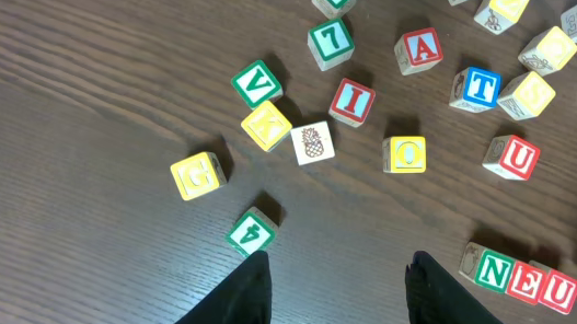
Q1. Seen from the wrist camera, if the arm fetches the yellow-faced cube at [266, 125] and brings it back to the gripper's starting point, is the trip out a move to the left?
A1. yes

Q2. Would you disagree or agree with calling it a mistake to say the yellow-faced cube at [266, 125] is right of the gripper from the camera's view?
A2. agree

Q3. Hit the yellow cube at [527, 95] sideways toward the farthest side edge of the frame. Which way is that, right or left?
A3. left

